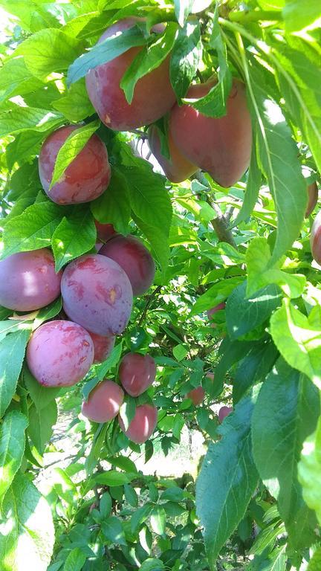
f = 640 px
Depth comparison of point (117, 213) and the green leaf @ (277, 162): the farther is point (117, 213).
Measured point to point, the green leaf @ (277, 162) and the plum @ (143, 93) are 0.09 m apart.
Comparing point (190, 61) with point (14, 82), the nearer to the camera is point (190, 61).
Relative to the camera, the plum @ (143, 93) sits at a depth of 0.38 m.
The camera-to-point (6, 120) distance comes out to 0.43 m.
